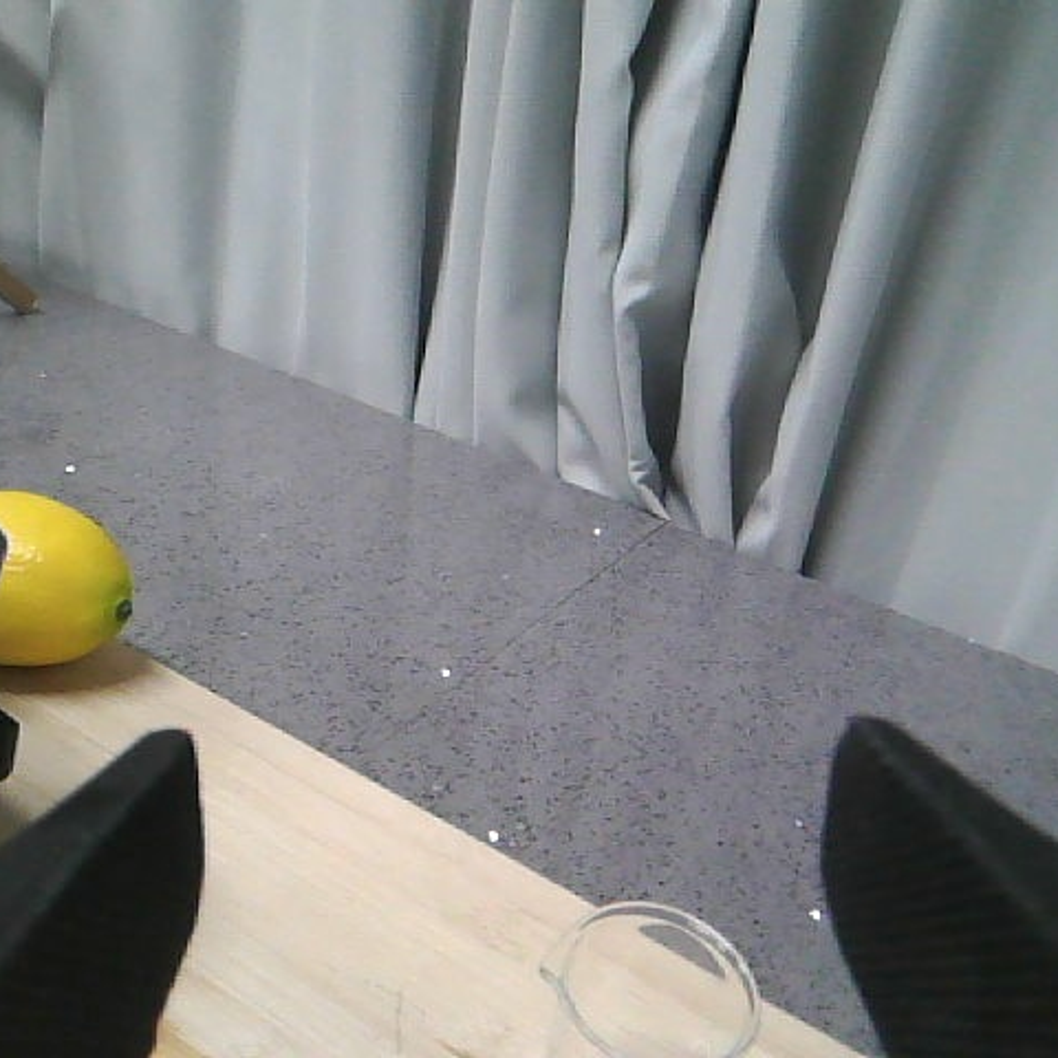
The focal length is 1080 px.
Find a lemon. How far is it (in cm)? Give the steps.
Position in the image: (65, 585)
Edges: (32, 495), (59, 663)
Apparent span = sqrt((59 - 32)**2 + (663 - 495)**2) = 170 px
Real span ~ 6.4 cm
Distance = focal length * real span / apparent span = 1080 * 6.4 / 170 = 40.7 cm
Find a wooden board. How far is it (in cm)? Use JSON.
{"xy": [362, 926], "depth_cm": 33.4}
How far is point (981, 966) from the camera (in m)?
0.083
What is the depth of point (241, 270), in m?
0.817
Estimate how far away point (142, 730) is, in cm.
39.7
